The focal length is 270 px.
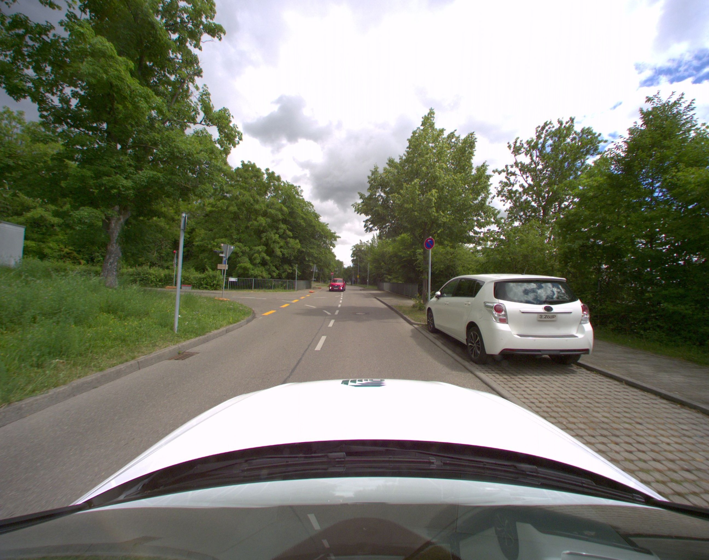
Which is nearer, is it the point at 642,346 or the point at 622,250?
the point at 642,346

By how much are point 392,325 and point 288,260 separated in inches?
1141

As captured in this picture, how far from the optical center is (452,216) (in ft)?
34.4

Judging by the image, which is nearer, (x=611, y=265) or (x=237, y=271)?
(x=611, y=265)

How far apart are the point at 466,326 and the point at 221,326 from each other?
641 centimetres

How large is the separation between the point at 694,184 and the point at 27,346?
1163cm

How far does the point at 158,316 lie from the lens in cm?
629

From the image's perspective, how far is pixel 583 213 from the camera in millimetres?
7876

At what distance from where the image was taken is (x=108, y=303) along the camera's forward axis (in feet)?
21.2

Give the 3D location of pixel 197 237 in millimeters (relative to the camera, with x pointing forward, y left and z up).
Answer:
(26753, 16317, 4088)

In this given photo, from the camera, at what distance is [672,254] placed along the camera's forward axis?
6260 millimetres

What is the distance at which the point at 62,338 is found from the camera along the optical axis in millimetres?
4038

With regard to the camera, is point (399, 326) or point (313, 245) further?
point (313, 245)

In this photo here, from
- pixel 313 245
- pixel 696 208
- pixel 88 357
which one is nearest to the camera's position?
pixel 88 357

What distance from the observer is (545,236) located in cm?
1048

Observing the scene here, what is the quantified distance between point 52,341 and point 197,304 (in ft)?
19.6

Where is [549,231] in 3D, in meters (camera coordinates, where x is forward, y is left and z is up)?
(10.59, -7.57, 1.86)

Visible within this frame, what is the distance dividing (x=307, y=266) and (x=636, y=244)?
115 feet

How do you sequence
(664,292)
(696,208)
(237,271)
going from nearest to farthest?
(696,208) < (664,292) < (237,271)

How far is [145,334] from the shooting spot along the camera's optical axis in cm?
549

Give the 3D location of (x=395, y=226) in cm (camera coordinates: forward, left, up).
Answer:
(1325, -182, 258)

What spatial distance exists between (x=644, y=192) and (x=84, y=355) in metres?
11.8

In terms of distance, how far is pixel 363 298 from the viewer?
20.9 m
